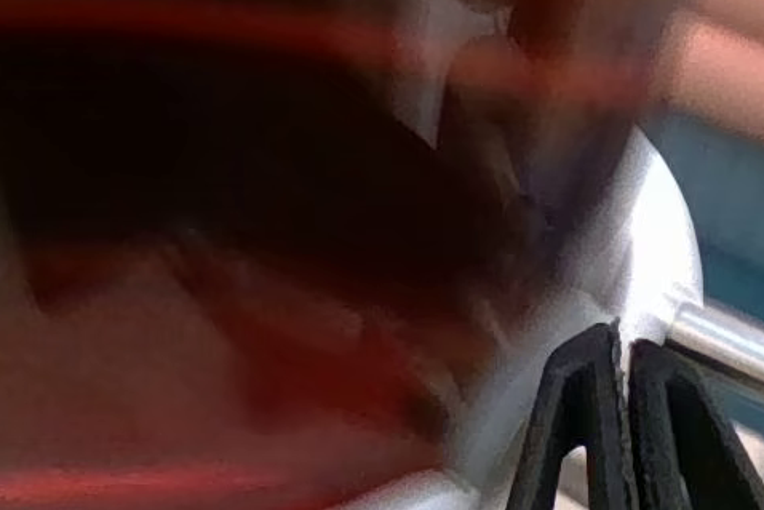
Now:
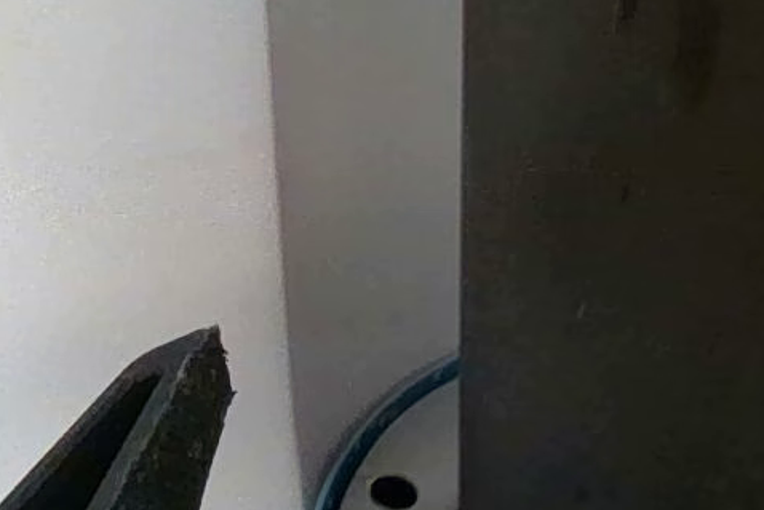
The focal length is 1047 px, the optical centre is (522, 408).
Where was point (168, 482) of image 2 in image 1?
on the gripper
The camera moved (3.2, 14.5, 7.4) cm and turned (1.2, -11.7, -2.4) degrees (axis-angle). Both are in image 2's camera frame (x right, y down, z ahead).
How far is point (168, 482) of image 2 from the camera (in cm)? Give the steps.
Same point in image 1: it moves with the camera, so can't triangulate
Estimated depth: about 10.7 cm
